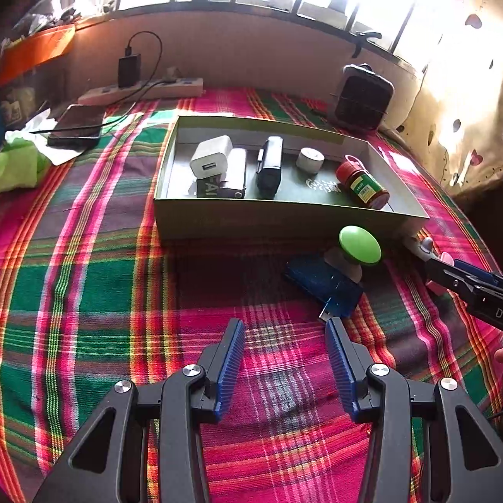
Measured across, the white cap comes to 28 mm.
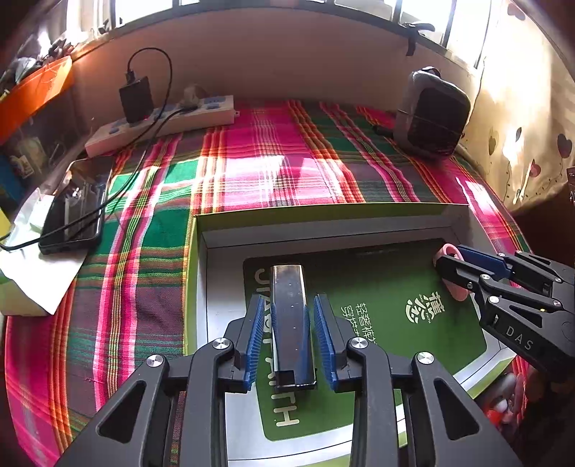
Measured across, the dark rectangular bar comes to 21 mm.
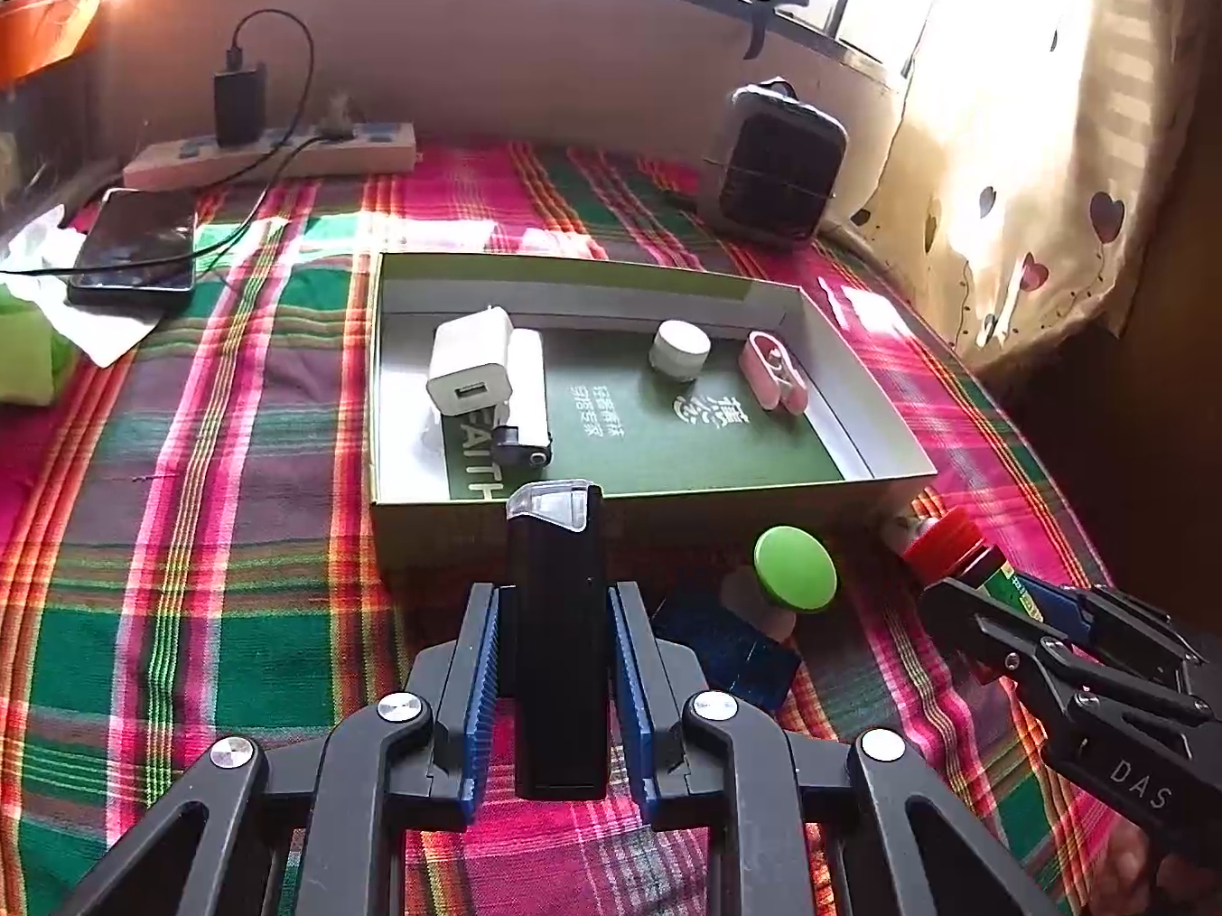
Measured across, the small white round jar comes to 27 mm.
